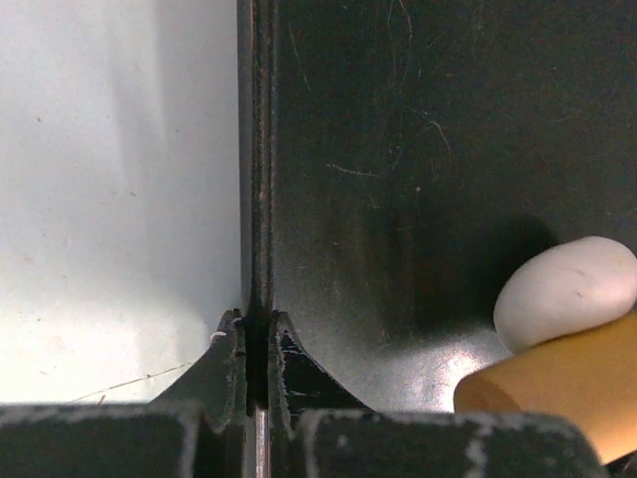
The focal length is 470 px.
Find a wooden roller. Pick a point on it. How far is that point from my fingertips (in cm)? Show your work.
Where the fingertips would meet: pixel (261, 325), depth ~ 14.9 cm
Wooden roller: pixel (630, 376), depth ~ 14.3 cm
Forward = object depth - fingertip depth = 14.3 - 14.9 = -0.6 cm
Right of the fingertips ~ 11.3 cm
Down from the fingertips ~ 1.5 cm
Total distance = sqrt(forward**2 + right**2 + down**2) = sqrt((-0.6)**2 + 11.3**2 + 1.5**2) = 11.4 cm
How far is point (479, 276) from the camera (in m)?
0.176
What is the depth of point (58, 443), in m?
0.033
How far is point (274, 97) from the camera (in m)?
0.131
